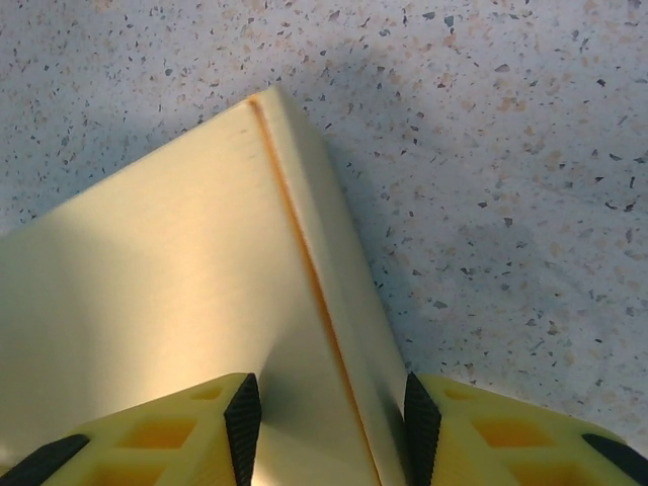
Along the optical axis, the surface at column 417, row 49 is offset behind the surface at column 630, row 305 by 0.02 metres.
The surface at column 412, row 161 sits 0.12 metres from the camera.
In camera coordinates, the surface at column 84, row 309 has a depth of 0.12 metres.
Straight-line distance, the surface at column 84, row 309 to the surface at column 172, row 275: 0.04 metres.
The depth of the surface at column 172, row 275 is 0.11 metres.
